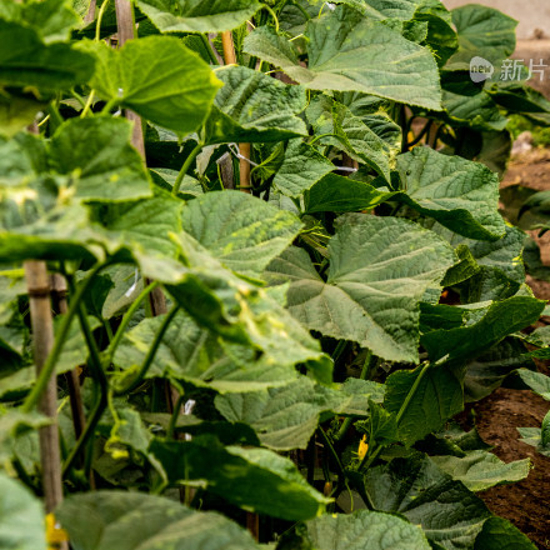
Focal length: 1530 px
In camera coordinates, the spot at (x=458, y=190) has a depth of 1.7 meters.
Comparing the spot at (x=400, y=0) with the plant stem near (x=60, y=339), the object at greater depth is the spot at (x=400, y=0).
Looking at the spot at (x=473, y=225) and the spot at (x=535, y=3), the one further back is the spot at (x=535, y=3).
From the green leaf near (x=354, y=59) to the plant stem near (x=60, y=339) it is 0.5 meters.
